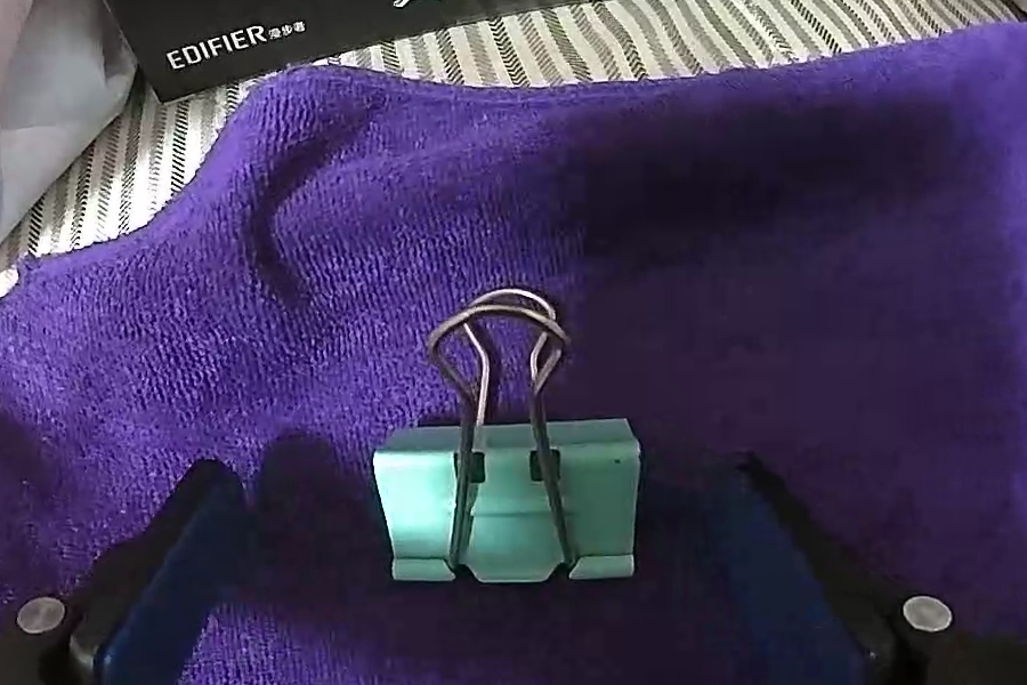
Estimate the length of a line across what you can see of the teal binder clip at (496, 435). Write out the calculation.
Real size ≈ 3.7 cm
Endpoints: (393, 435), (633, 435)
Size in pixels = 633 − 393 = 240 px
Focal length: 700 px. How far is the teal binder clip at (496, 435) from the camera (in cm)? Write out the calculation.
Distance from the camera = focal length × real size / size in pixels = 700 × 3.7 / 240 = 10.8 cm
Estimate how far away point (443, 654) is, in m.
0.105
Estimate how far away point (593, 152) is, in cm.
11.9
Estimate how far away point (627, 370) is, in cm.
12.7
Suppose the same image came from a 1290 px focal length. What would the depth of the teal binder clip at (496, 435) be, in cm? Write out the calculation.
Distance from the camera = focal length × real size / size in pixels = 1290 × 3.7 / 240 = 19.9 cm
